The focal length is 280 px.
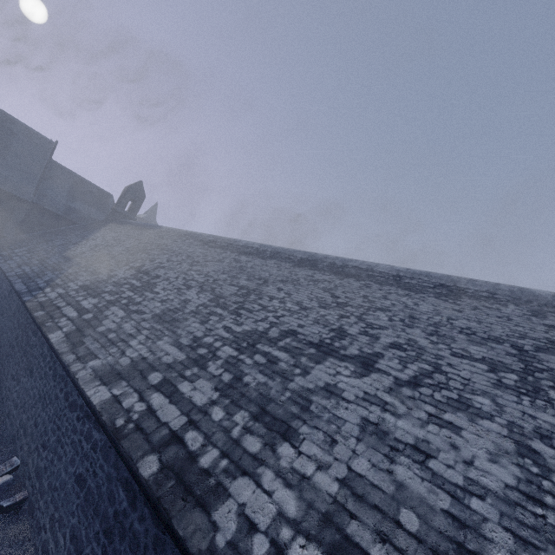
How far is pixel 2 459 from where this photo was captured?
21.5 feet

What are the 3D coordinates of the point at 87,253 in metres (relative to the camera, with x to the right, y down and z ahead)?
(-10.61, -1.33, 15.46)

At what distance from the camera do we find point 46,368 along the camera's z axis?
7469 mm

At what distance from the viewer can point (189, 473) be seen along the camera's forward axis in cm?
392

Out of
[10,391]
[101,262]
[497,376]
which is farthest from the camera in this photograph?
[101,262]

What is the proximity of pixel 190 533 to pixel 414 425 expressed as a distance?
3358mm

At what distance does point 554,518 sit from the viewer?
121 inches

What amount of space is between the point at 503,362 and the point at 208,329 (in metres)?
6.52

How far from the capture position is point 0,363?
9.66 metres

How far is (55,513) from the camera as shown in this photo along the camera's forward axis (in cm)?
500

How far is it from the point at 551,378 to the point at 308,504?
4776mm

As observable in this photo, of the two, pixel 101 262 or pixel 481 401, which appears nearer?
pixel 481 401

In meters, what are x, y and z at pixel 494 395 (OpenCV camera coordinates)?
(3.64, 1.97, 4.64)

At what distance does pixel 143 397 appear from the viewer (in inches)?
209

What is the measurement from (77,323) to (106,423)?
4.73 metres

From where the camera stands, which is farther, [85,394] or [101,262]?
[101,262]

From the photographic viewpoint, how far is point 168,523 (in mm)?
3422

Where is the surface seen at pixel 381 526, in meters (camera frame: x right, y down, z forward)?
(1.19, 2.84, 3.16)

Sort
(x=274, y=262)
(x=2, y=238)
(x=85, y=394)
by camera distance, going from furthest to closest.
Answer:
(x=2, y=238), (x=274, y=262), (x=85, y=394)

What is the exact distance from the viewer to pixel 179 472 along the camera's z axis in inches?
155

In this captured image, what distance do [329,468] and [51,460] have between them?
5.79 m

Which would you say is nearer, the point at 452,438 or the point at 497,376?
the point at 452,438

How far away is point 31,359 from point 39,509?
4.50 metres
